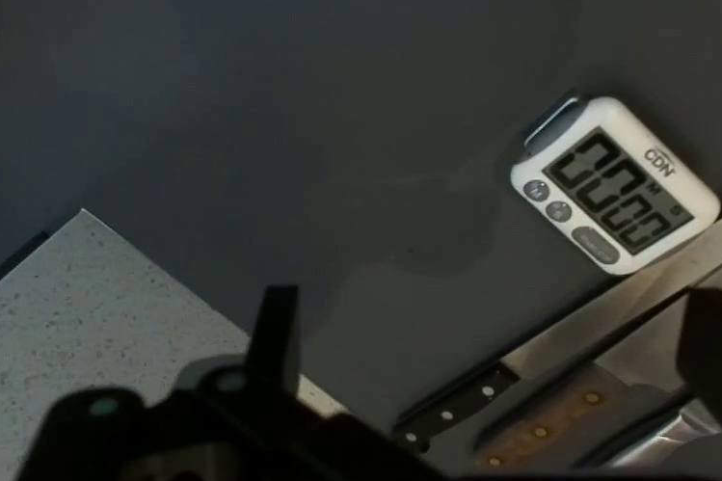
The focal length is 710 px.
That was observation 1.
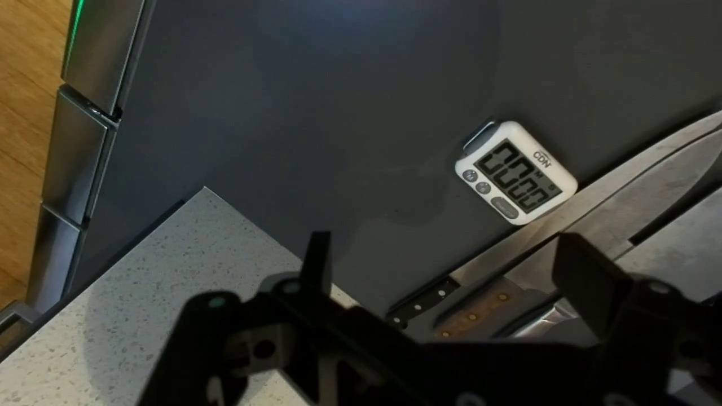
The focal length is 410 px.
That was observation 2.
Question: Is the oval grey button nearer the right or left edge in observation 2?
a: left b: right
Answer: b: right

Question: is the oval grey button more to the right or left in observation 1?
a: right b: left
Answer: a: right

